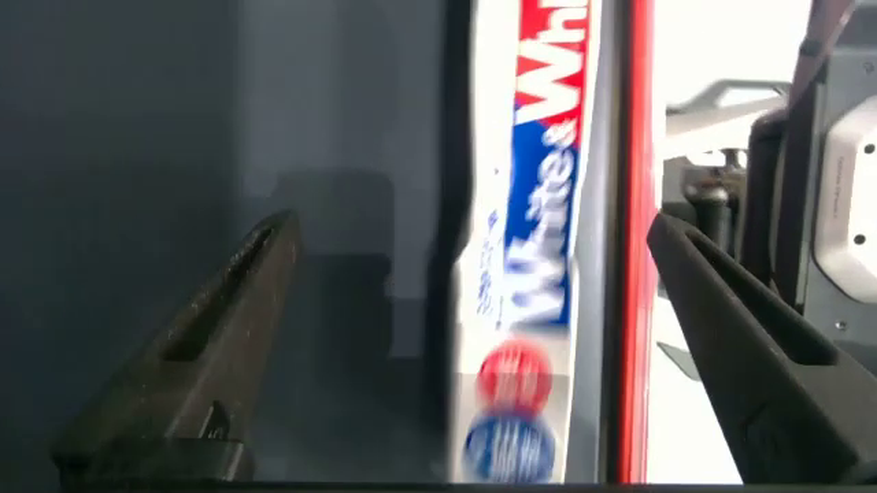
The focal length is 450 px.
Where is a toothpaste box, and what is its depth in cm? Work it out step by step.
Position in the image: (535, 34)
Edges: (469, 237), (574, 244)
Size in pixels = √((574 − 469)² + (244 − 237)²) = 105 px
Actual size ≈ 3.4 cm
Distance = focal length × actual size ÷ size in pixels = 450 × 3.4 ÷ 105 = 14.6 cm
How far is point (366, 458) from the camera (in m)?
0.199
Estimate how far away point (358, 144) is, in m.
0.193
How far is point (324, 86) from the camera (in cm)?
19.2
